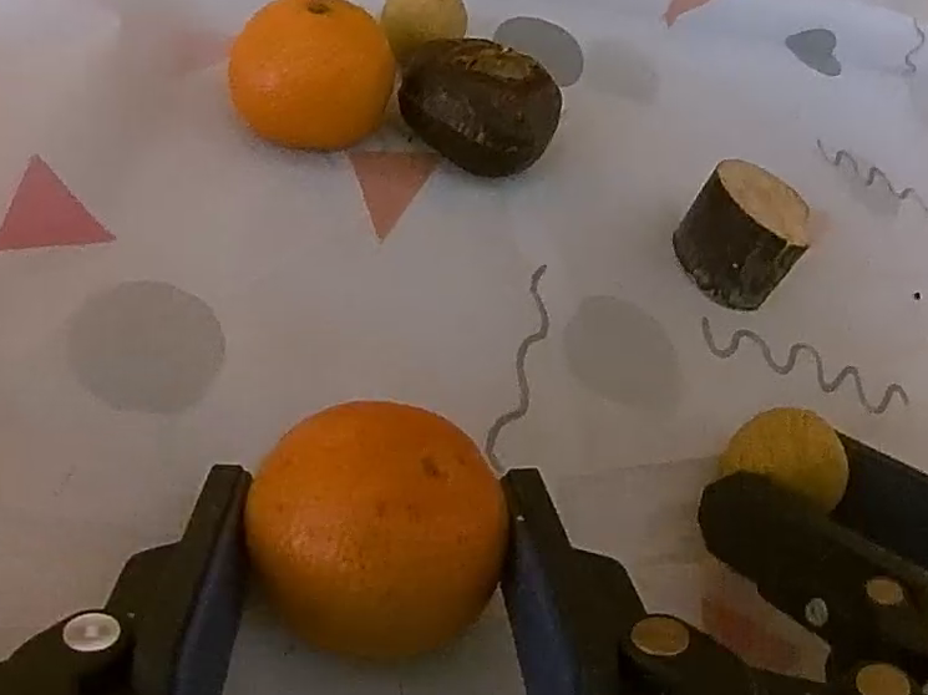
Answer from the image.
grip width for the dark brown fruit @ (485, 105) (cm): 4.1
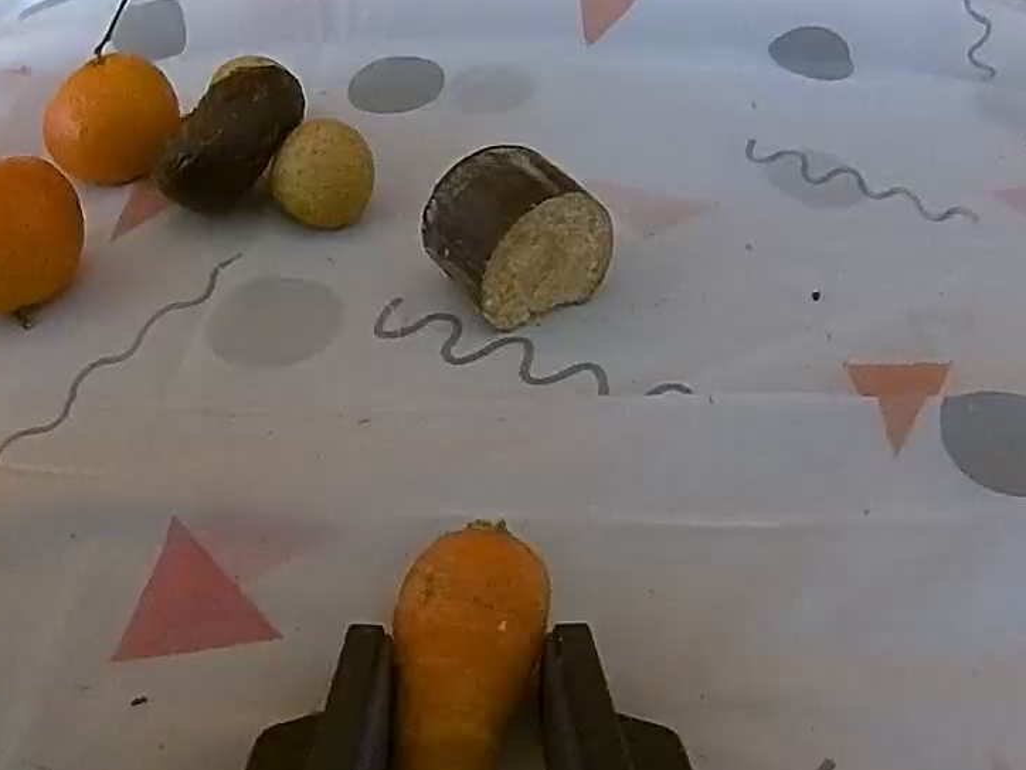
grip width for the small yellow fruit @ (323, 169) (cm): 2.5
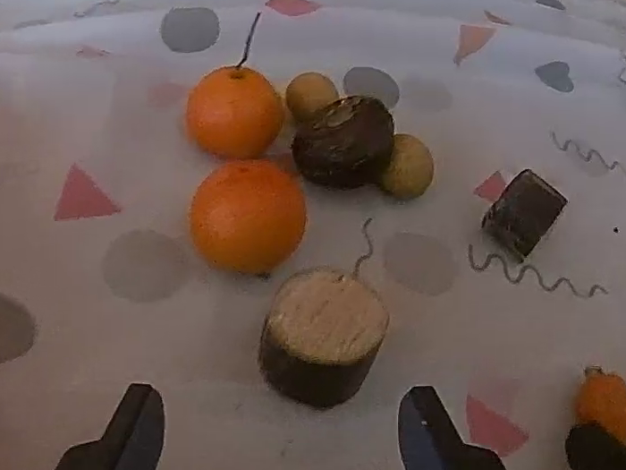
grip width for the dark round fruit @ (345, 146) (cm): 4.1
